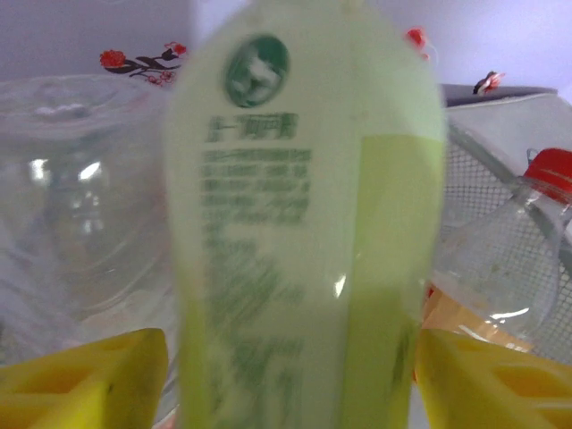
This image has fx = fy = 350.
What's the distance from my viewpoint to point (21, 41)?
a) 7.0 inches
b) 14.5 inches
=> b)
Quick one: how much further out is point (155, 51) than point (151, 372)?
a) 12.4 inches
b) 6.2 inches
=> a)
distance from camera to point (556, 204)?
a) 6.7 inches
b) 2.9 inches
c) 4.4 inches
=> a)
